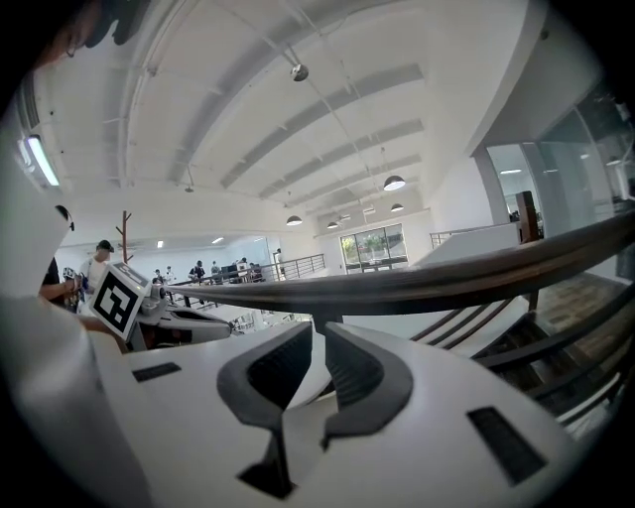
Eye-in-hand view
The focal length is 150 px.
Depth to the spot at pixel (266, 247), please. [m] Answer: The camera is 5.77 metres from the spot at pixel (266, 247).
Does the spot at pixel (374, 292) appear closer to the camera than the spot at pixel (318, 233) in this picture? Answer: yep
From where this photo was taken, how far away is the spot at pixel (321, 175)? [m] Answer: Close to 4.80 metres.
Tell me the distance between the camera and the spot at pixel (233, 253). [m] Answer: Maybe 5.24 metres.
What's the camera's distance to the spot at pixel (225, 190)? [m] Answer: Roughly 4.17 metres.
